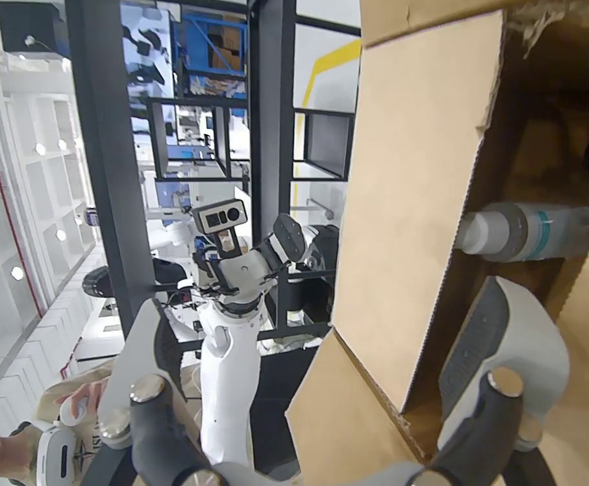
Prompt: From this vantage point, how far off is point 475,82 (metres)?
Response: 0.128

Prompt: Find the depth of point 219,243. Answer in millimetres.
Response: 434

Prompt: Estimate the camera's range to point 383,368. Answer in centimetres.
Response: 21.3

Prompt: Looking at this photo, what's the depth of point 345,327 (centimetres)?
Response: 26.0

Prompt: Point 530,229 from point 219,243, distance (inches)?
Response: 14.1

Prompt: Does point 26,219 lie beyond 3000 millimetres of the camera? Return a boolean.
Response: True

